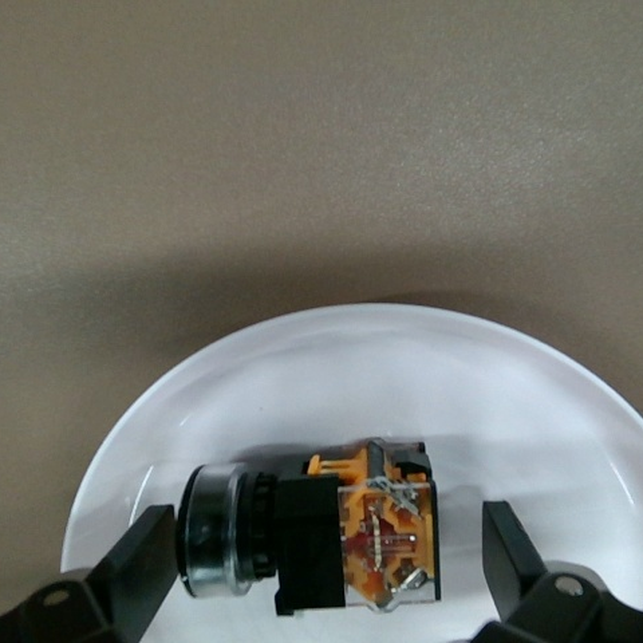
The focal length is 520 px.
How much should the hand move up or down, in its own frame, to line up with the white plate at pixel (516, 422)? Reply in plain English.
Roughly 3.3 centimetres up.
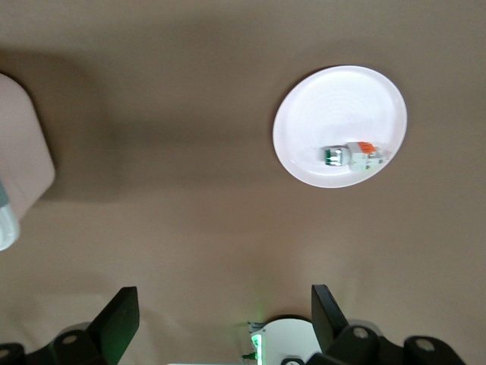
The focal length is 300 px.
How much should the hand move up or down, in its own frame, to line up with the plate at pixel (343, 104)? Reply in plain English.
Roughly 14.1 centimetres up.
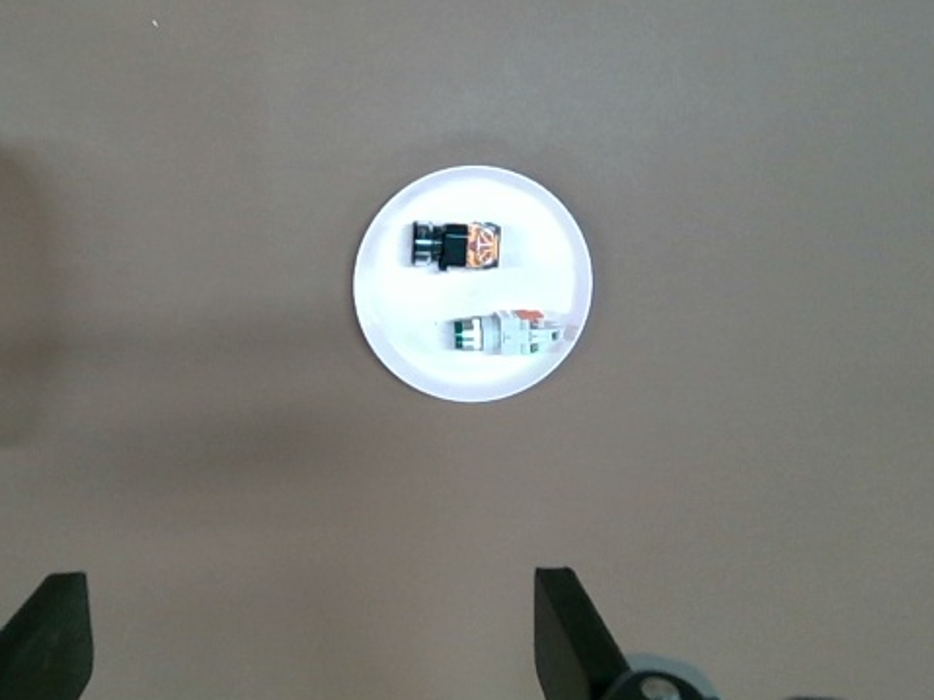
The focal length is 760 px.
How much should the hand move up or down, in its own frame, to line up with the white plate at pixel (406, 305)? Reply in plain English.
Roughly 1.2 centimetres up.
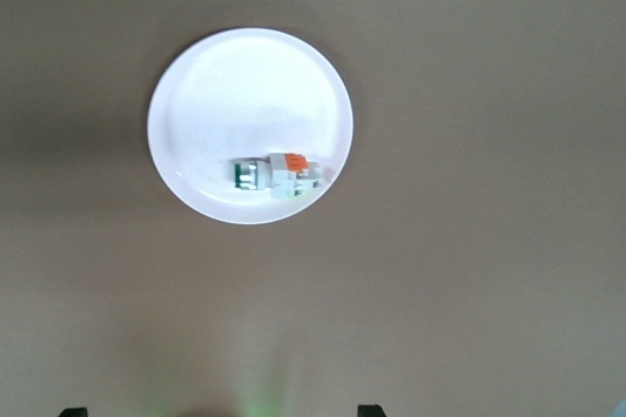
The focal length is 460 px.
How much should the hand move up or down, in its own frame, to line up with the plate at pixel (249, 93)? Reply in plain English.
Roughly 16.8 centimetres up.
